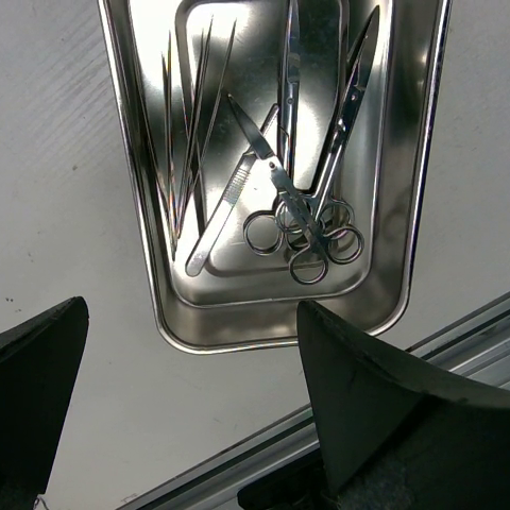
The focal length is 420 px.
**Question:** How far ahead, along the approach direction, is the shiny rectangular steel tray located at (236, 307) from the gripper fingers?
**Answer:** about 0.084 m

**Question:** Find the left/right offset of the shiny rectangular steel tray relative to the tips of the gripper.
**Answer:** right: 0.025 m

